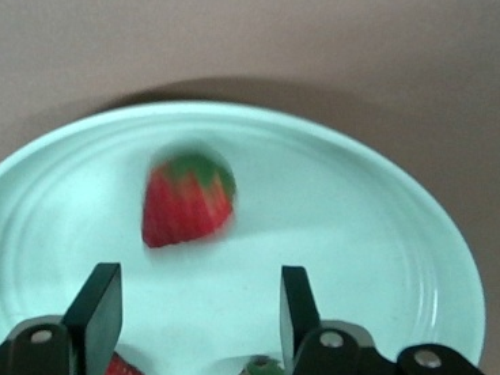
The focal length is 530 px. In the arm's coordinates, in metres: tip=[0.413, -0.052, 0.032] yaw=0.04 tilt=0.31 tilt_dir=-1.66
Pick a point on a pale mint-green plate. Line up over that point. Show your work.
Pale mint-green plate: at (326, 205)
Going straight down, the gripper lands at: (208, 241)
Error right in the picture ≈ 0.044 m
Error up in the picture ≈ 0.015 m
Picture right, in the arm's axes = (cos(yaw), sin(yaw)) = (cos(0.04), sin(0.04)) = (0.999, 0.040)
Picture up, in the arm's axes = (-sin(yaw), cos(yaw)) = (-0.040, 0.999)
Move = error right × picture right + error up × picture up = 0.044 × (0.999, 0.040) + 0.015 × (-0.040, 0.999) = (0.043, 0.017) m
Goal = tip + move = (0.413, -0.052) + (0.043, 0.017) = (0.456, -0.035) m
Distance to move = √(0.043² + 0.017²) = 0.046 m
Already lined up (within 0.02 m)? 0.046 ≥ 0.02, so no
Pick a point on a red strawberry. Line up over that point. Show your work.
Red strawberry: at (190, 188)
Going straight down, the gripper lands at: (208, 241)
Error right in the picture ≈ -0.005 m
Error up in the picture ≈ 0.024 m
Picture right, in the arm's axes = (cos(yaw), sin(yaw)) = (cos(0.04), sin(0.04)) = (0.999, 0.040)
Picture up, in the arm's axes = (-sin(yaw), cos(yaw)) = (-0.040, 0.999)
Move = error right × picture right + error up × picture up = -0.005 × (0.999, 0.040) + 0.024 × (-0.040, 0.999) = (-0.006, 0.024) m
Goal = tip + move = (0.413, -0.052) + (-0.006, 0.024) = (0.407, -0.028) m
Distance to move = √((-0.006)² + 0.024²) = 0.025 m
Already lined up (within 0.02 m)? 0.025 ≥ 0.02, so no
